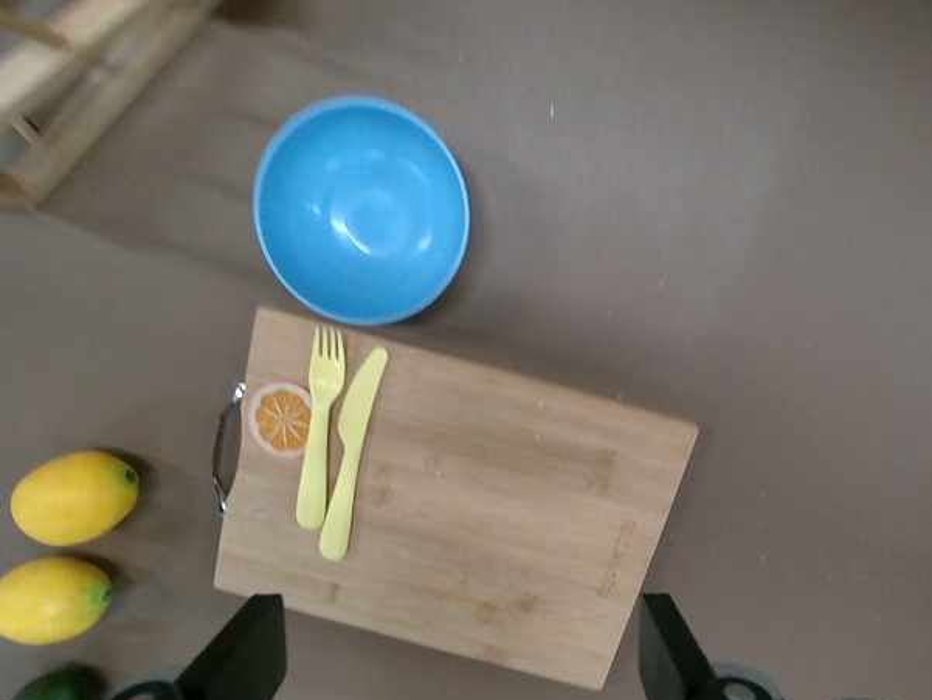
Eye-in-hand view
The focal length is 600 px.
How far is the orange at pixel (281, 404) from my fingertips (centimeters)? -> 31.9 cm.
